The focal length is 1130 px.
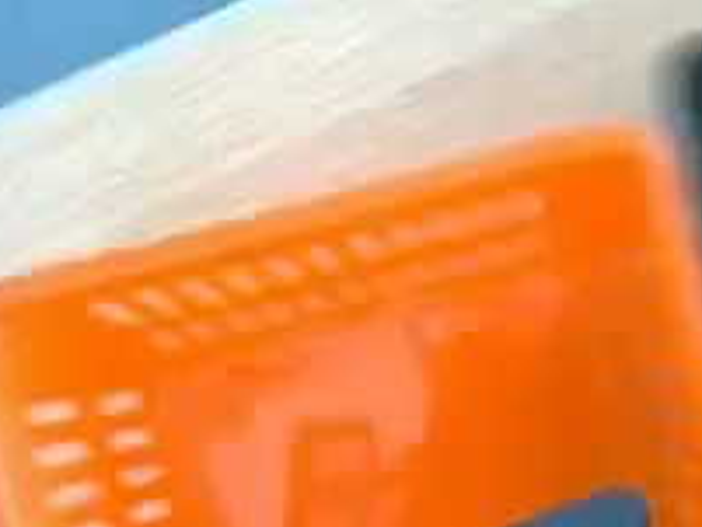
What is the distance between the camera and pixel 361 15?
315 millimetres

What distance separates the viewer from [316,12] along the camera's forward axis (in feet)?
1.024

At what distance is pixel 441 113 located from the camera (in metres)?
0.313

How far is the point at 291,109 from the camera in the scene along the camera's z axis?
30.3 centimetres
